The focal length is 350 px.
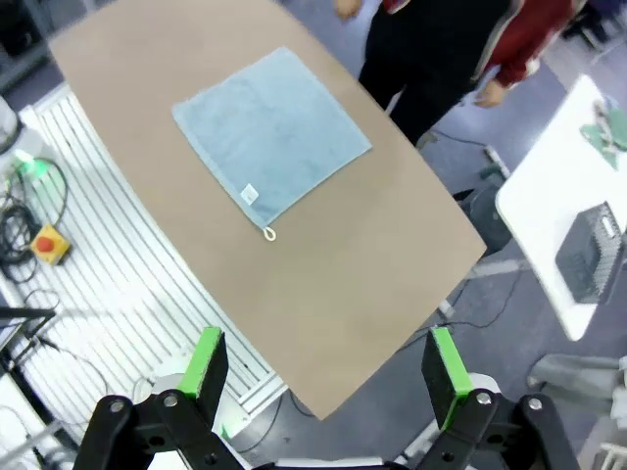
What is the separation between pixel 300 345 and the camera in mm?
699

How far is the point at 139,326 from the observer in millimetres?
746

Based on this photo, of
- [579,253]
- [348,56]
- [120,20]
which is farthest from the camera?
[348,56]

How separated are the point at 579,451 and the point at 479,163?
2564 millimetres

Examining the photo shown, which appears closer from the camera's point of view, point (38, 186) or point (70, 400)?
point (70, 400)

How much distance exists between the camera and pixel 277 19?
83.2 centimetres

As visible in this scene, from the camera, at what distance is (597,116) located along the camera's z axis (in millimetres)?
1208

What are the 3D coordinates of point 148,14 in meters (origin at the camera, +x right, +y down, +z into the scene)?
(-0.451, -0.615, 0.743)

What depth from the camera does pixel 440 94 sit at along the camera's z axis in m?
1.021

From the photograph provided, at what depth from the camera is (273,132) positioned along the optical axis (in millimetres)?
764

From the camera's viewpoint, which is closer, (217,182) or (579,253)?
(217,182)

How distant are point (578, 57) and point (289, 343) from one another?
4.452 metres

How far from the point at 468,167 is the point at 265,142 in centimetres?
165.5

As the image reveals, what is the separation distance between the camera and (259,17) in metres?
0.819

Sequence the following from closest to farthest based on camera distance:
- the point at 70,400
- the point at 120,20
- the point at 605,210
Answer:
the point at 70,400 → the point at 120,20 → the point at 605,210

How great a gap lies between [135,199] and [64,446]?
26.24 inches

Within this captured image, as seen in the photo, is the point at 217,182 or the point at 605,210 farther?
the point at 605,210

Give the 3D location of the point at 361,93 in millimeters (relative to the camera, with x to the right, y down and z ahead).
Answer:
(120, -378, 849)

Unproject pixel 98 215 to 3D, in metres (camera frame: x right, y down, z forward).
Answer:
(-0.535, -0.062, 0.761)

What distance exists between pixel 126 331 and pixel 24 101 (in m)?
1.750

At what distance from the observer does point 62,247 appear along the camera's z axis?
68.0cm

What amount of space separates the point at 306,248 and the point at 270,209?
4.33 inches

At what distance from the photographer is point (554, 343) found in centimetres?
200.3
